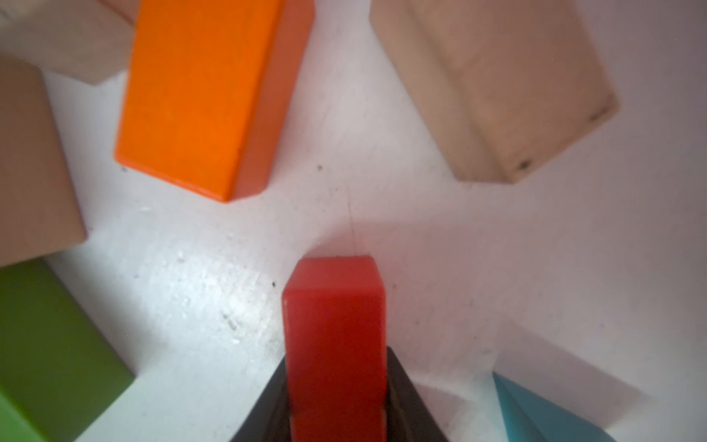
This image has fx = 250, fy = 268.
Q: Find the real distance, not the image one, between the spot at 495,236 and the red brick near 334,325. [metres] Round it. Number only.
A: 0.07
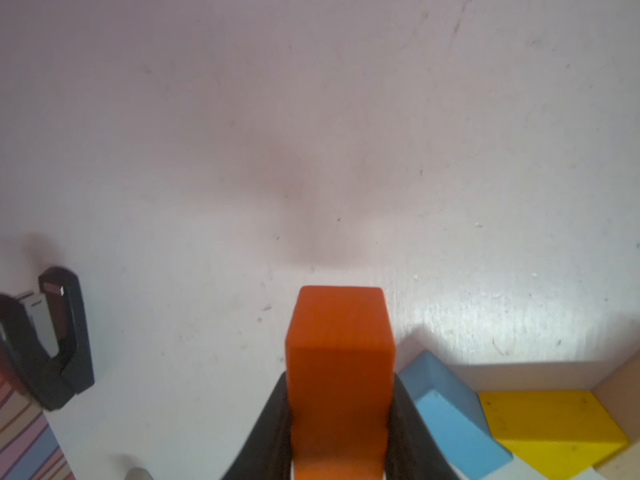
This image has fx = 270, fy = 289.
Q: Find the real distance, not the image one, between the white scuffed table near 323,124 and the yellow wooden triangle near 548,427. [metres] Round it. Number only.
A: 0.19
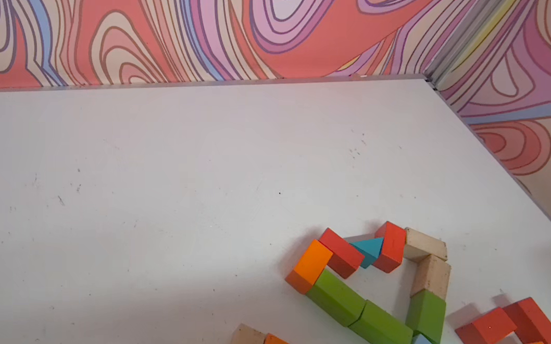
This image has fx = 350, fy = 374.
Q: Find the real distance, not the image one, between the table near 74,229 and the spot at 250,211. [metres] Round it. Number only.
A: 0.24
